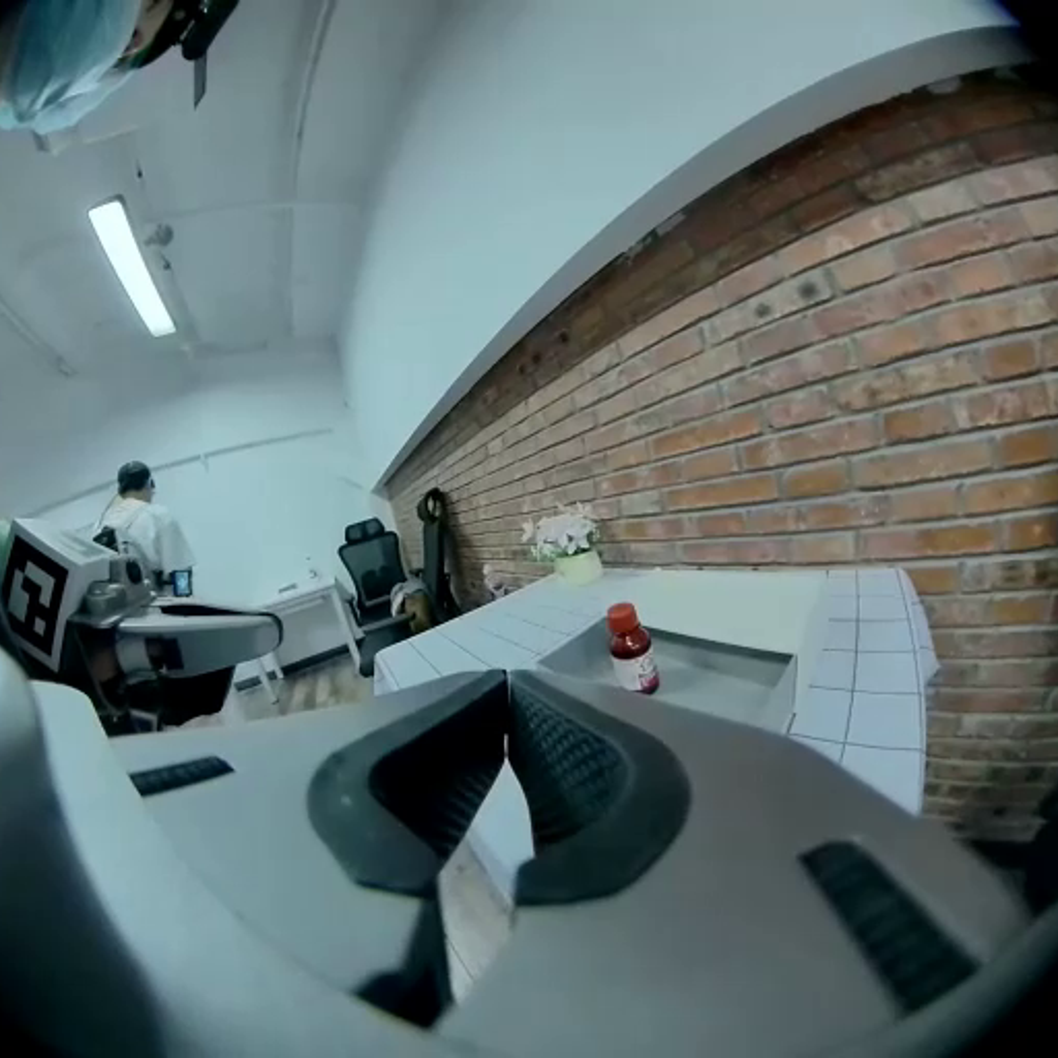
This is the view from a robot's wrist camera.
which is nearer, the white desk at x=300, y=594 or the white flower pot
white flower pot

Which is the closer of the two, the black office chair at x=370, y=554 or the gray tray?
gray tray

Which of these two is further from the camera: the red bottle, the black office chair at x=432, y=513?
black office chair

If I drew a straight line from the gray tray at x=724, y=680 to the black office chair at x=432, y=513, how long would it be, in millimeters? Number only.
1510

